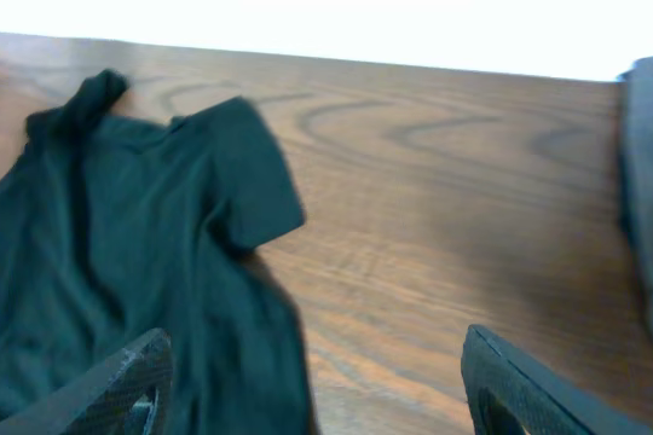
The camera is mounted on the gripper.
Please say whether the dark cloth at pixel (85, 255) lies to the right of the robot's hand. Return JSON.
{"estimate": false}
how far do the fingers have to go forward to get to the dark cloth at pixel (85, 255)
I need it in millimetres. No need to be exact. Return JSON.
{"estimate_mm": 289}
